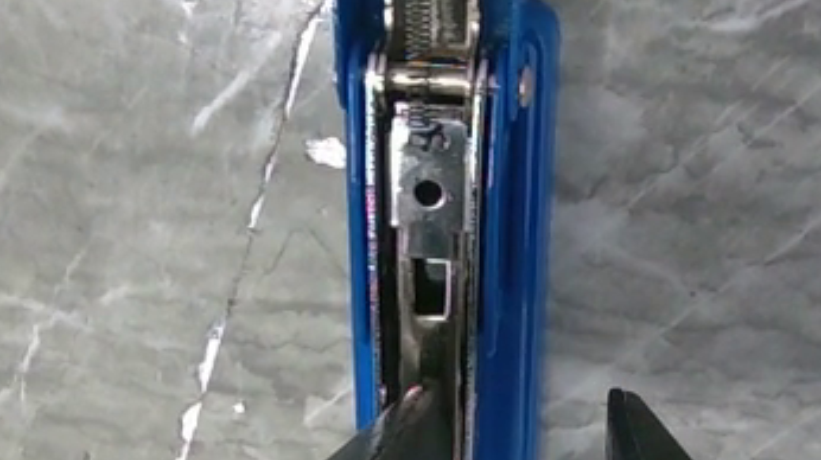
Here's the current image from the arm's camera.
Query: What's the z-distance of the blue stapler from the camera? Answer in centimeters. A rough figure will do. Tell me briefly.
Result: Approximately 12 cm.
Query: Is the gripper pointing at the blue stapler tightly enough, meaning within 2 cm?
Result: No
